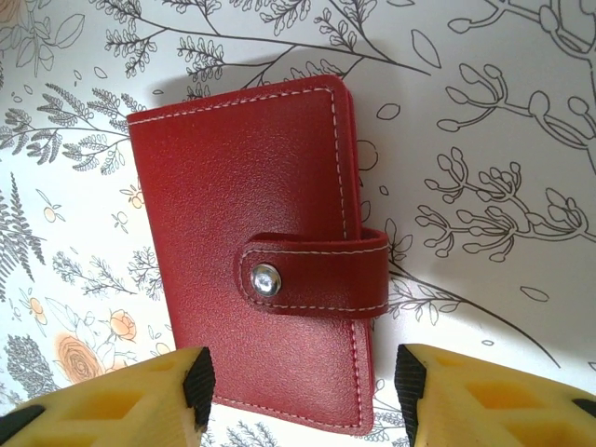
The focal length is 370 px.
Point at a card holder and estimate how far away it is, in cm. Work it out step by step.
Pixel: (252, 270)
Opposite edges: (237, 91), (311, 426)
Span in pixels = √((311 − 237)² + (426 − 91)²) = 343 px
Actual span ≈ 10.4 cm
Distance from the camera = focal length × actual span ÷ span in pixels = 370 × 10.4 ÷ 343 = 11.2 cm
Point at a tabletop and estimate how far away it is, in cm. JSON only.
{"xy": [484, 92], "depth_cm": 8.7}
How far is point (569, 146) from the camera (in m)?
0.08
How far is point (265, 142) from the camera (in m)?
0.10
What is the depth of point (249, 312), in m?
0.11
